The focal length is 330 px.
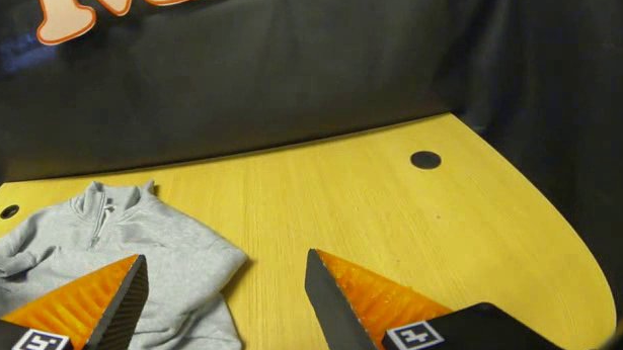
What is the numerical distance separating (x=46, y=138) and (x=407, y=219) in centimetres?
71.4

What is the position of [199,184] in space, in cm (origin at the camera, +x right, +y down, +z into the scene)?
(-20.2, 2.3, 56.5)

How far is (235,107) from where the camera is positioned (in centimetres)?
56.7

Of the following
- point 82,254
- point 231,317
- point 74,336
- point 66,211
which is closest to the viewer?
point 74,336

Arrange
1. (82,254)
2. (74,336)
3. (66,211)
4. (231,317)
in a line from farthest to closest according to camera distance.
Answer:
(66,211) > (82,254) > (231,317) > (74,336)

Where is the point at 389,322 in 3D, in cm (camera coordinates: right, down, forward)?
(3.0, 5.8, 10.1)

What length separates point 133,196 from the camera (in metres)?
0.518

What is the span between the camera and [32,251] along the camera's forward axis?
403 mm

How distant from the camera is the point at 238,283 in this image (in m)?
0.383

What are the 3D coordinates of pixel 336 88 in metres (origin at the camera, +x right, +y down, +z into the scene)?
(0.051, -0.176, 0.575)

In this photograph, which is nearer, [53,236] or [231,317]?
[231,317]

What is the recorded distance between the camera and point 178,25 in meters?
0.458

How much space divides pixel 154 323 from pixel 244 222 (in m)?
0.229

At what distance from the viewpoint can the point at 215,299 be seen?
34.8cm

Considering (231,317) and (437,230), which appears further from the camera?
(437,230)

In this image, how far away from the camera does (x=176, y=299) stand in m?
0.315

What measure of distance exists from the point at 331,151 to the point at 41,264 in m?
0.565

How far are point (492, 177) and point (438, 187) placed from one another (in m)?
0.103

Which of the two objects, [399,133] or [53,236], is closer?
[53,236]

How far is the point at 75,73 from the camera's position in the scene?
0.457 m

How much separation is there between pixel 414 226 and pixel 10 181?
905 millimetres

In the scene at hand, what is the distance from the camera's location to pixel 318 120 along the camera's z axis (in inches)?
23.98

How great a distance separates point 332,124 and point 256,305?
15.80 inches
